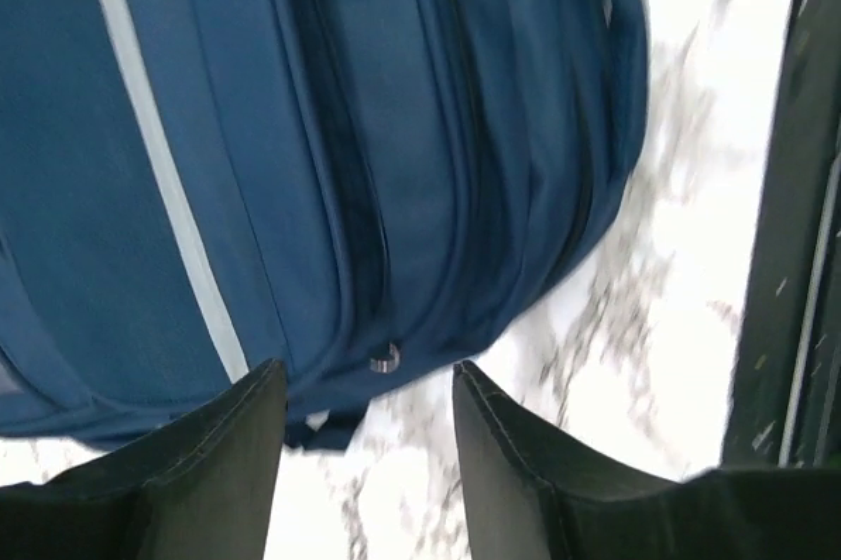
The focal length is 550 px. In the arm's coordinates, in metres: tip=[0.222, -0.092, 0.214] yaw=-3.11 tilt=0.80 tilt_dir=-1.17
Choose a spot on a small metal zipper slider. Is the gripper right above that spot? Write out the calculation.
Small metal zipper slider: pixel (385, 358)
Spot straight below the gripper: (452, 320)
Offset right in the picture ≈ -0.024 m
Offset up in the picture ≈ -0.014 m
Picture right, in the arm's axes = (cos(yaw), sin(yaw)) = (cos(-3.11), sin(-3.11)) = (-1.000, -0.032)
Picture up, in the arm's axes = (-sin(yaw), cos(yaw)) = (0.032, -1.000)
Move = offset right * picture right + offset up * picture up = -0.024 * (-1.000, -0.032) + (-0.014) * (0.032, -1.000) = (0.024, 0.015) m
Target = tip + move = (0.222, -0.092) + (0.024, 0.015) = (0.246, -0.077) m
Length of the move = sqrt(0.024^2 + 0.015^2) = 0.028 m
Lined up (within 0.02 m)? 0.028 >= 0.02, so no
